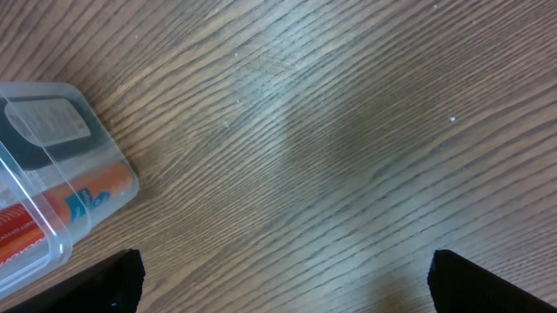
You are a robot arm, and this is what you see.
The depth at the point at [251, 130] is 0.24 m.
The point at [235, 247] lies at roughly 0.27 m from the camera.
From the viewpoint of this photo, the point at [445, 19] is 0.20 m away.
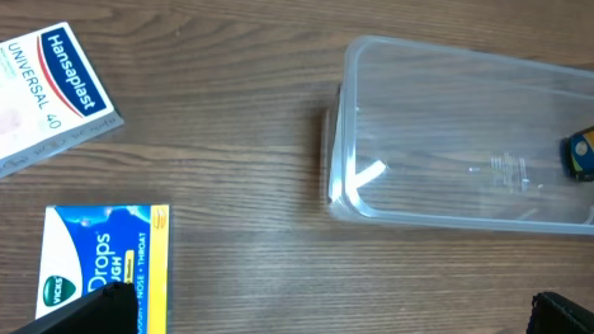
The depth at the point at [551, 263] is 0.38 m.
The point at [149, 111] lies at roughly 0.35 m from the camera.
From the viewpoint of this photo, the point at [498, 80] is 0.33 m away.
